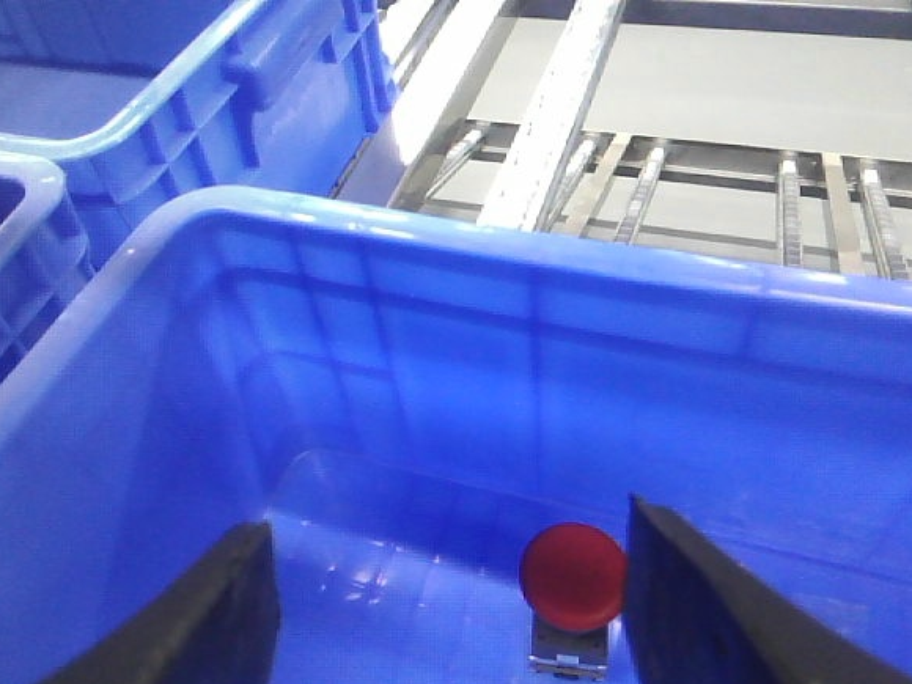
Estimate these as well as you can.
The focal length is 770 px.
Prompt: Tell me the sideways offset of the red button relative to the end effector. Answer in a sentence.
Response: The left/right gap between the gripper fingers and the red button measures 45 mm to the right.

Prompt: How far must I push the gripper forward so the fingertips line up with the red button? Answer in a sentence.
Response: Along the gripper's pointing direction, the red button lies ahead of the fingertips by 134 mm.

